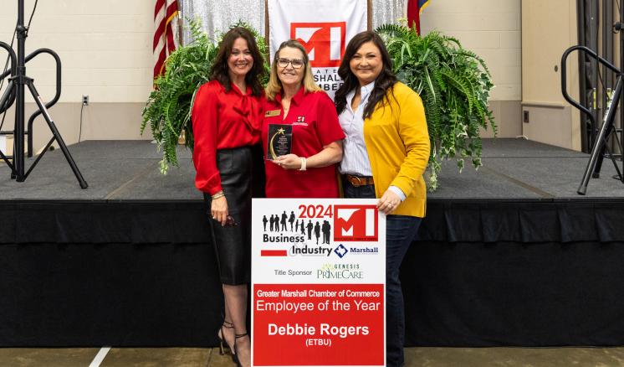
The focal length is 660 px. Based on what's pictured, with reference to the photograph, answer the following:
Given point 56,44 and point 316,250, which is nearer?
point 316,250

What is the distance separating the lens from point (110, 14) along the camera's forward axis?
295 inches

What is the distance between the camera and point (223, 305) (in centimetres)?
301

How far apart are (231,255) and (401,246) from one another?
67 cm

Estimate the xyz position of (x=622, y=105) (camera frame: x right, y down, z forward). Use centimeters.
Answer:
(181, -45, 385)

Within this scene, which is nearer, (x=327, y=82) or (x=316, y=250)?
(x=316, y=250)

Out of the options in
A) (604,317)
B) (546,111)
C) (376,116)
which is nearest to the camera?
(376,116)

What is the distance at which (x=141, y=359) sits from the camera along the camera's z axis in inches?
115

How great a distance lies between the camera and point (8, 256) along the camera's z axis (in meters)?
2.99

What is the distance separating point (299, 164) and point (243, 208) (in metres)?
0.33

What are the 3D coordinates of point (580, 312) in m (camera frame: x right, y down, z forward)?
(1.21, 0.58, 2.97)

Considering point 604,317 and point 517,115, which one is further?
point 517,115

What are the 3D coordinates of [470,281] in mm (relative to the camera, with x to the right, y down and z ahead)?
(713, 442, 2979)

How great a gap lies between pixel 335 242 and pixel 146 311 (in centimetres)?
107

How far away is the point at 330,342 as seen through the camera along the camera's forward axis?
98.4 inches

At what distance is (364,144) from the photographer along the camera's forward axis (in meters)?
2.50

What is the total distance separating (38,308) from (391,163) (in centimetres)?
175

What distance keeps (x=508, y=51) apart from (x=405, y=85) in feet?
17.0

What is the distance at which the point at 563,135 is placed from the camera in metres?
6.24

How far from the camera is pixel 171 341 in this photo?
304 cm

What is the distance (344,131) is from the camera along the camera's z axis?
8.41 ft

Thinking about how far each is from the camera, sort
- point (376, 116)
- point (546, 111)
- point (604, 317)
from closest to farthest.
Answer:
1. point (376, 116)
2. point (604, 317)
3. point (546, 111)

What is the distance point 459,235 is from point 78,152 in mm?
4210
